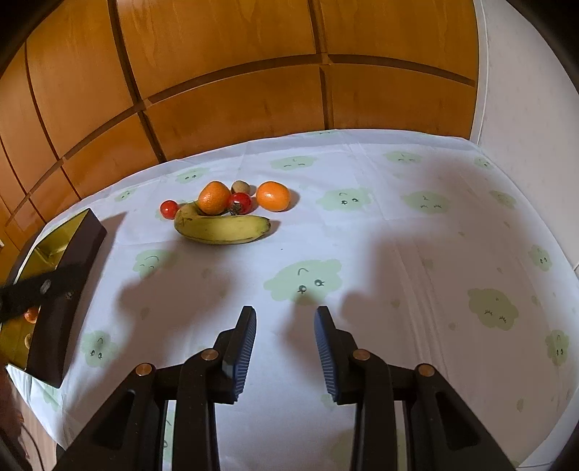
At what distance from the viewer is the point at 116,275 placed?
22.4cm

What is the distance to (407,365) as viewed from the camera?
0.127 m

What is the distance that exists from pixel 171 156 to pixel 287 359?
496 millimetres

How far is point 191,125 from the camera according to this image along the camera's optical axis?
0.386 m

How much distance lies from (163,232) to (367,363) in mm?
282

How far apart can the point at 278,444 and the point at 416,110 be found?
1.878 ft

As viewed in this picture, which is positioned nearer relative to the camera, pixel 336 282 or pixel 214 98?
pixel 336 282

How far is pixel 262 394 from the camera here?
131 millimetres

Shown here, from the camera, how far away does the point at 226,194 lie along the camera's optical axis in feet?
0.833

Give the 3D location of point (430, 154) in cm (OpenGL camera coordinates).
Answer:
(26.4, 17.9, -31.3)

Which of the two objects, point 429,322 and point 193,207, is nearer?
point 429,322

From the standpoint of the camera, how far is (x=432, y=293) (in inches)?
6.28

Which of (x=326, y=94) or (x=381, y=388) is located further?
(x=326, y=94)

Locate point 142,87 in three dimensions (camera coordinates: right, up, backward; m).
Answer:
(-0.298, 0.346, -0.295)

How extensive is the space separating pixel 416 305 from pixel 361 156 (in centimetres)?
25.5

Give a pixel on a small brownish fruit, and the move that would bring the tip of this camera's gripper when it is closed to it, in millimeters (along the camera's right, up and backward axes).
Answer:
[240, 186], offset (-58, 120, -141)

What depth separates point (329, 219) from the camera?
0.766 ft

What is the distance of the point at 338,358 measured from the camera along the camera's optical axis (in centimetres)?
7.4
